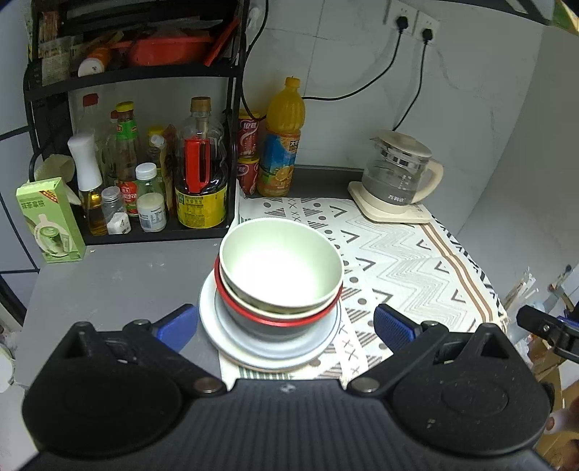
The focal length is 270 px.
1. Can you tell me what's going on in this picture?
A black two-fingered gripper is positioned in front of a stack of bowls and plates on a kitchen counter, with bottles on a black rack and a kettle behind.
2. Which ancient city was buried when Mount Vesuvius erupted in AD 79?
Pompeii was buried by the eruption.
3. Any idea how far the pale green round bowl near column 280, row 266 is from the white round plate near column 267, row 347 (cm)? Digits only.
11.7
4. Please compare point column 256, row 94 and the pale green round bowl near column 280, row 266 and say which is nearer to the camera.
pale green round bowl near column 280, row 266
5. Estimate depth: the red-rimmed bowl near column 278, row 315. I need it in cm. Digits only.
28.0
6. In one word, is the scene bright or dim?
Bright
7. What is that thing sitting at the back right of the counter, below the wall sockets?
It is a clear electric kettle with a cream handle and base.
